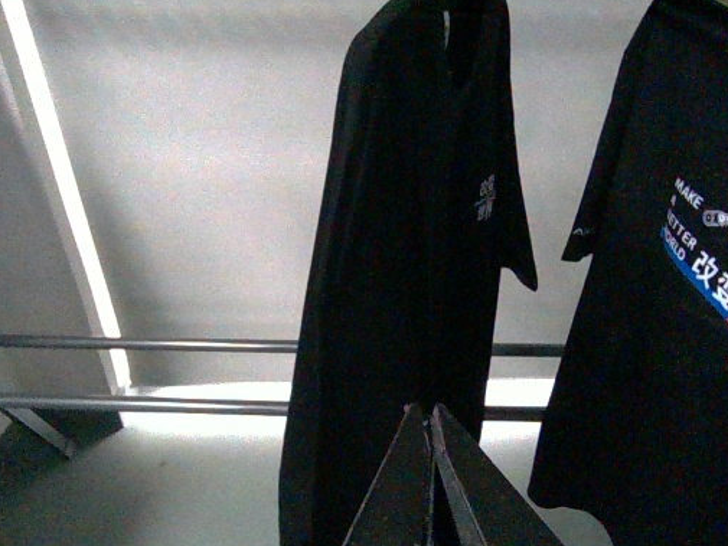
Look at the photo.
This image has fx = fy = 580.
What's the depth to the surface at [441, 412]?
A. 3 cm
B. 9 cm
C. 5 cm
B.
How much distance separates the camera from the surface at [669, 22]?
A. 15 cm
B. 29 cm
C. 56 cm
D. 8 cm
C.
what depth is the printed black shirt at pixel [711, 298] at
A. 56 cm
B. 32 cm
A.
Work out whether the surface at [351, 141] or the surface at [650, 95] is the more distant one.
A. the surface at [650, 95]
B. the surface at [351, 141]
A.
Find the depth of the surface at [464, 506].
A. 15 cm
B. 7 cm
B.
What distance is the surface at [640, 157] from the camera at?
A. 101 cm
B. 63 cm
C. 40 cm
B.
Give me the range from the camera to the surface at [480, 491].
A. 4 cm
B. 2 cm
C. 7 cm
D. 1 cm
C.
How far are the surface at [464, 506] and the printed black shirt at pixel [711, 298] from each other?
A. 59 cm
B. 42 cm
A.
